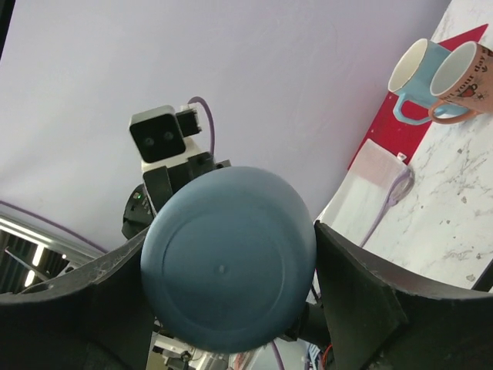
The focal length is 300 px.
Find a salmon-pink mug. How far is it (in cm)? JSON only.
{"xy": [463, 80], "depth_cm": 34.5}
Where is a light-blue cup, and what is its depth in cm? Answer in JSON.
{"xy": [413, 73], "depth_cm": 43.5}
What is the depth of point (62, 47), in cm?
73.4
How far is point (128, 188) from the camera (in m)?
0.810
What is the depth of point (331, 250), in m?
0.116
